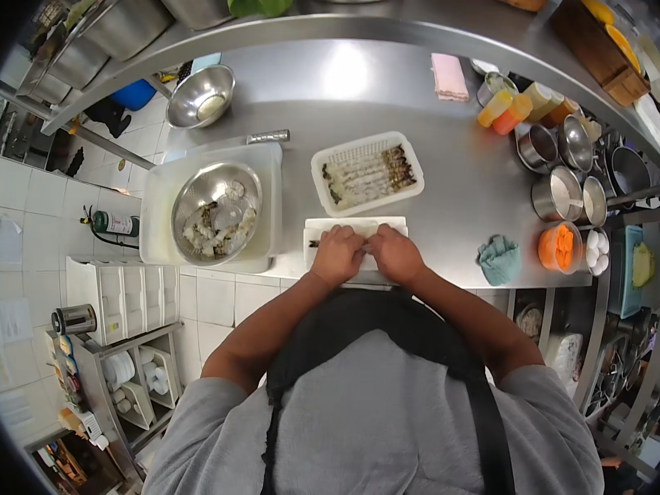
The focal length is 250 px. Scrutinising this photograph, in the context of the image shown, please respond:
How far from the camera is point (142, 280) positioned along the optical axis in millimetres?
1104

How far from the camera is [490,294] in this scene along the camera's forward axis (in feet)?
4.19

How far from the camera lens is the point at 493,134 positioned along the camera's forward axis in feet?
2.01

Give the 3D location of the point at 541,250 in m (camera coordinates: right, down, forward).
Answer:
(0.583, 0.012, 0.518)

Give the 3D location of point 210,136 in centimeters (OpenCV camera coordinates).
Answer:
(-36.0, -32.5, 64.1)

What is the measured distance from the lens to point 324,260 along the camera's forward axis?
499mm

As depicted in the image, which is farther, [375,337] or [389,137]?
[389,137]

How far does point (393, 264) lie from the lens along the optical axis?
0.47 m

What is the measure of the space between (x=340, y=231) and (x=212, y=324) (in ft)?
4.39

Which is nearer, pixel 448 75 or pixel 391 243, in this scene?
pixel 391 243

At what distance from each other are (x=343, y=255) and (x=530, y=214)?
0.58 meters

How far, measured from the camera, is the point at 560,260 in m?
0.48

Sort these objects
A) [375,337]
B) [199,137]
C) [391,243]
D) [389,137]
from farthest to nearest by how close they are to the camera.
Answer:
[199,137] → [389,137] → [391,243] → [375,337]

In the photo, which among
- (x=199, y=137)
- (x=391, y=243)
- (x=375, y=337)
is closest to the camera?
(x=375, y=337)

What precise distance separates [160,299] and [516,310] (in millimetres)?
2085

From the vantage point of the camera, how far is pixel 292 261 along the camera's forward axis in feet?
2.06

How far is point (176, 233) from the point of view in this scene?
502mm

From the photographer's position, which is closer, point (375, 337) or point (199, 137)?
point (375, 337)

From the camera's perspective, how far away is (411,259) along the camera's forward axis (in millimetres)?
470

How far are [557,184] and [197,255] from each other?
3.206 ft

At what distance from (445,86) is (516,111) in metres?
0.22

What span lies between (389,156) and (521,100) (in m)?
0.39

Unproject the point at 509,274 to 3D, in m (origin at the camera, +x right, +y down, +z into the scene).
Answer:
(0.450, 0.071, 0.520)
